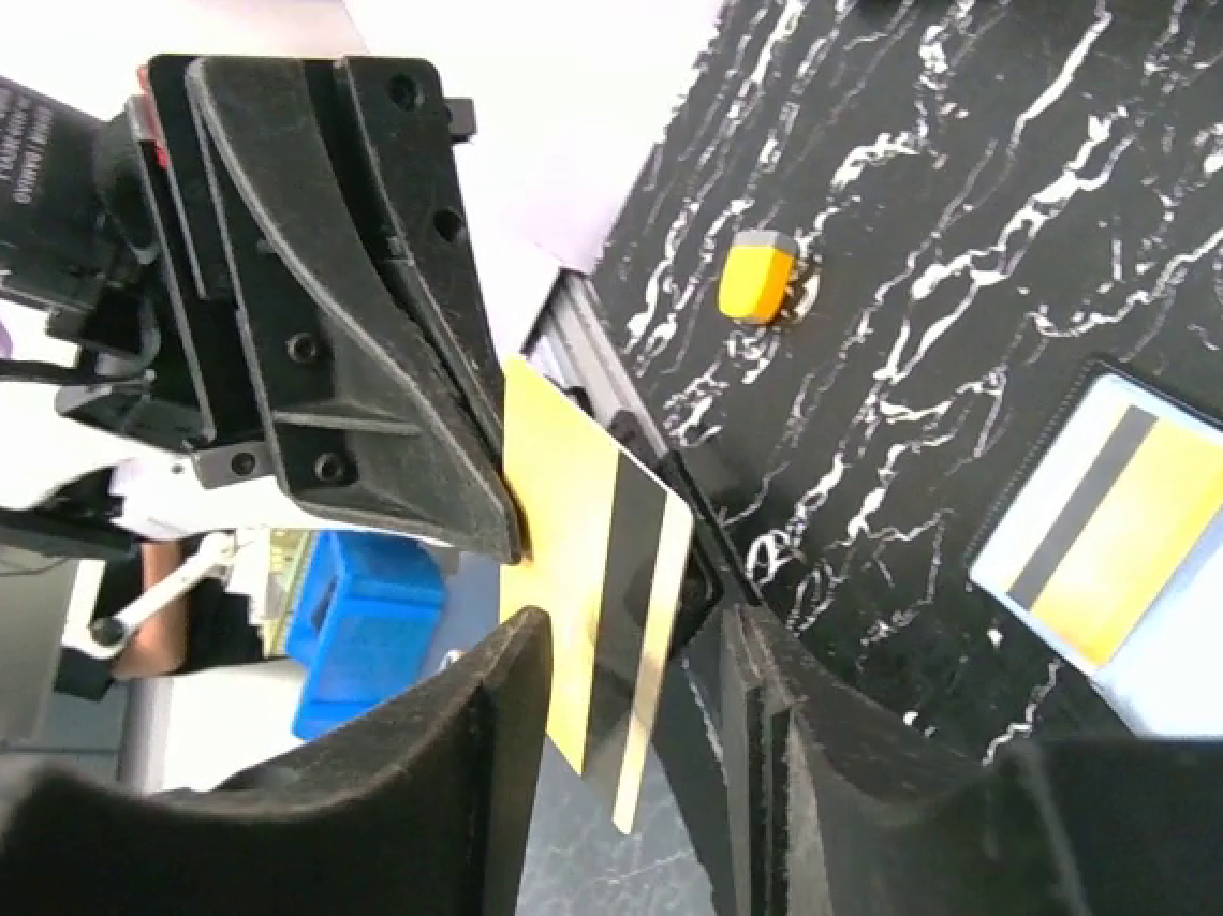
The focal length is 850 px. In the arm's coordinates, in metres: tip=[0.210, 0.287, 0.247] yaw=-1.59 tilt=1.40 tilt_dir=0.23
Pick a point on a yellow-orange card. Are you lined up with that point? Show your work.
Yellow-orange card: pixel (606, 526)
Where the gripper would land if lowered straight down: (635, 617)
Offset right in the picture ≈ 0.009 m (measured in the arm's xy plane; from this camera angle, the point appears left of the landing spot)
Offset up in the picture ≈ 0.011 m
Picture right, in the arm's axes = (cos(yaw), sin(yaw)) = (cos(-1.59), sin(-1.59)) = (-0.019, -1.000)
Picture up, in the arm's axes = (-sin(yaw), cos(yaw)) = (1.000, -0.019)
Move = offset right × picture right + offset up × picture up = 0.009 × (-0.019, -1.000) + 0.011 × (1.000, -0.019) = (0.011, -0.009) m
Goal = tip + move = (0.210, 0.287) + (0.011, -0.009) = (0.221, 0.278) m
Length of the move = √(0.011² + (-0.009)²) = 0.014 m
Lined up (within 0.02 m)? 0.014 < 0.02, so yes
